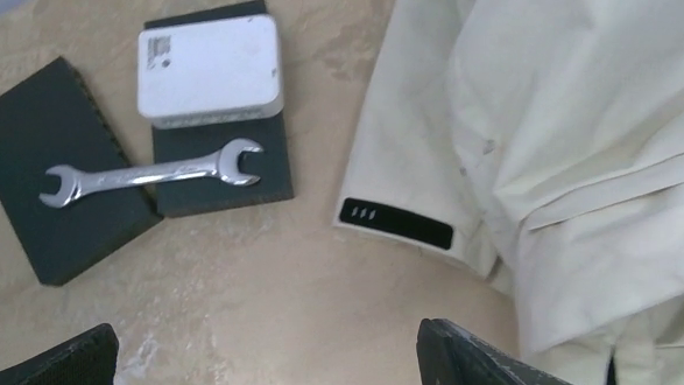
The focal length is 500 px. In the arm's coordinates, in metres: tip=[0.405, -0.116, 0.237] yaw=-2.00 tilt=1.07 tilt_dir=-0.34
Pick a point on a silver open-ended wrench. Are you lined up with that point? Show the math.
Silver open-ended wrench: at (216, 165)
Spot straight below the gripper: (335, 343)
Error right in the image ≈ -0.083 m
Error up in the image ≈ 0.125 m
Image right, in the arm's axes = (cos(yaw), sin(yaw)) = (cos(-2.00), sin(-2.00)) = (-0.416, -0.909)
Image up, in the arm's axes = (-sin(yaw), cos(yaw)) = (0.909, -0.416)
Move = error right · image right + error up · image up = -0.083 · (-0.416, -0.909) + 0.125 · (0.909, -0.416) = (0.148, 0.023) m
Target = tip + move = (0.405, -0.116) + (0.148, 0.023) = (0.553, -0.093) m
Distance to move = √(0.148² + 0.023²) = 0.150 m
Lined up (within 0.02 m)? 0.150 ≥ 0.02, so no
